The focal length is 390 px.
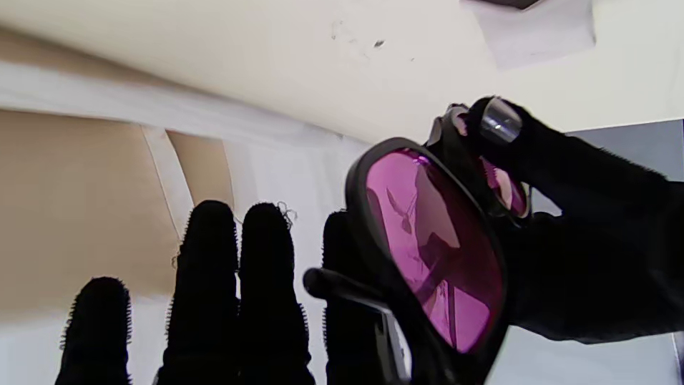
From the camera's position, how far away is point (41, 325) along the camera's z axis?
0.336 m

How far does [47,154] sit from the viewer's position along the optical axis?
36.4cm

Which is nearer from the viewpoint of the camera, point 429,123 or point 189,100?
point 189,100

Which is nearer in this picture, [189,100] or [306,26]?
[306,26]

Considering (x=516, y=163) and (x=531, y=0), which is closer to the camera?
(x=516, y=163)

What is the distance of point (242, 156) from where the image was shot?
572mm

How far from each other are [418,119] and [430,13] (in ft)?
1.178

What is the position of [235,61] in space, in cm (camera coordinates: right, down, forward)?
(-12.3, -15.1, 43.7)

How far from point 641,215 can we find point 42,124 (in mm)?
471

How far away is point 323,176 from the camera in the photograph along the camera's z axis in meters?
0.727

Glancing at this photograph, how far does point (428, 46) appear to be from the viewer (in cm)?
42.2

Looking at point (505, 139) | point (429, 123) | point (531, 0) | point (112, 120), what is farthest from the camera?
point (429, 123)

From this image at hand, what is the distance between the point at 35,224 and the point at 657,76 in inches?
28.63

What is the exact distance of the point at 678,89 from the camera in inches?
22.65

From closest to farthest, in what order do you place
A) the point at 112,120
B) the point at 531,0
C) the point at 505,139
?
the point at 505,139, the point at 531,0, the point at 112,120

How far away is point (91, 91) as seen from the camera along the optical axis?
15.68 inches

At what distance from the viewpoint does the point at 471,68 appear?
48.2 cm

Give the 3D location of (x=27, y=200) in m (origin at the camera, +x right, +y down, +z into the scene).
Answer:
(-0.302, 0.007, 0.343)

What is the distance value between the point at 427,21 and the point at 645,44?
0.238m

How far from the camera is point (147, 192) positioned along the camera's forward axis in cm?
43.8

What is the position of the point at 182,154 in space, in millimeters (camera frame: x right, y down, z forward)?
(-207, -49, 489)

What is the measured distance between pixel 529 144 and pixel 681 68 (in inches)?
19.57

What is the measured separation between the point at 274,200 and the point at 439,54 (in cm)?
31.8
